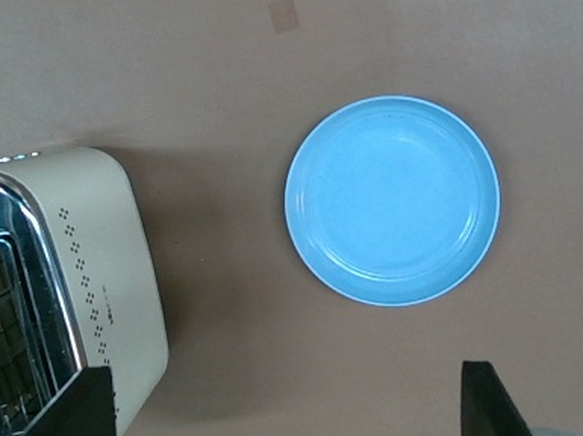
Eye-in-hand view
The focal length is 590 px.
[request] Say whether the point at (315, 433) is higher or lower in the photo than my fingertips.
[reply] lower
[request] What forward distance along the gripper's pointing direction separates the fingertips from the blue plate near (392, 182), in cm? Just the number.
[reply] 39.5
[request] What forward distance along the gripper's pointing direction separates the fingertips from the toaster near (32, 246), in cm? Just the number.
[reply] 23.0
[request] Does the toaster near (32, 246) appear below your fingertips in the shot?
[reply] no
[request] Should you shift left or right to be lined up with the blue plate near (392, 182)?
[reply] right
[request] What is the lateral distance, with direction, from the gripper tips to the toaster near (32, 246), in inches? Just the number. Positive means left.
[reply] 7.5
